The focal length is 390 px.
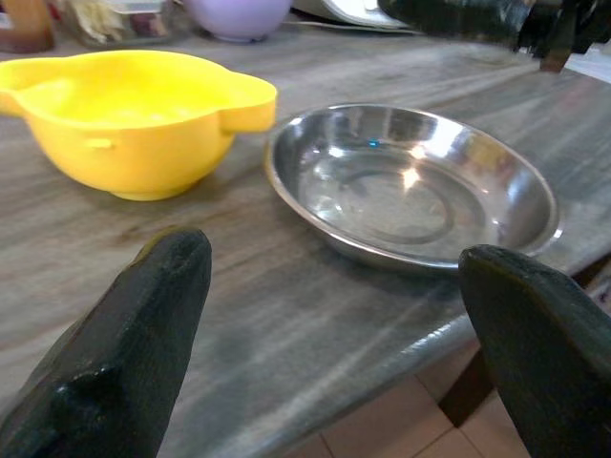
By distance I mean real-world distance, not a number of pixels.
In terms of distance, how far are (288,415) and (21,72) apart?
21.7 centimetres

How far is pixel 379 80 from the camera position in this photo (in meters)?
0.410

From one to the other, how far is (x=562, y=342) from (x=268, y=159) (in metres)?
0.160

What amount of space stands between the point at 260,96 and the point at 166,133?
6.0 centimetres

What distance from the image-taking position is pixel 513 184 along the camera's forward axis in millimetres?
235

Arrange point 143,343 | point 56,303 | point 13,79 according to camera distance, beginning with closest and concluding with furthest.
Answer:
1. point 143,343
2. point 56,303
3. point 13,79

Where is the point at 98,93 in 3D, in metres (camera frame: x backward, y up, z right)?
(-0.233, 0.080, -0.127)

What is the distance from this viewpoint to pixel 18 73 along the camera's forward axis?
20.2 cm

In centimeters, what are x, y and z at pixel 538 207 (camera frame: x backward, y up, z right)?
(-21.2, 1.1, 12.6)

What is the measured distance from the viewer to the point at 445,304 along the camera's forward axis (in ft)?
0.607

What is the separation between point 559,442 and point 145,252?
8.5 centimetres

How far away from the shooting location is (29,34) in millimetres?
357

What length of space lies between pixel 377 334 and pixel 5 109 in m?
0.207

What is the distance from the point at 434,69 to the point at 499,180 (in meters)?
0.273

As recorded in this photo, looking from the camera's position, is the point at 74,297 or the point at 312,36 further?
the point at 312,36

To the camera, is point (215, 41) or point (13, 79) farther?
point (215, 41)

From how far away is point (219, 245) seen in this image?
7.76 inches

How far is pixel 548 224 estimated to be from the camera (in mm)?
193

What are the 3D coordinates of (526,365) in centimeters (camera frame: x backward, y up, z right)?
(-7.4, -2.7, 4.1)

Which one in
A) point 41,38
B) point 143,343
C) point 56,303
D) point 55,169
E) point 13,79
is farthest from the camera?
point 41,38

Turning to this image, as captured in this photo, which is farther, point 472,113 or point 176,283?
point 472,113

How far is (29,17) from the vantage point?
0.352 meters

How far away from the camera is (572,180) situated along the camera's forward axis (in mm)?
291
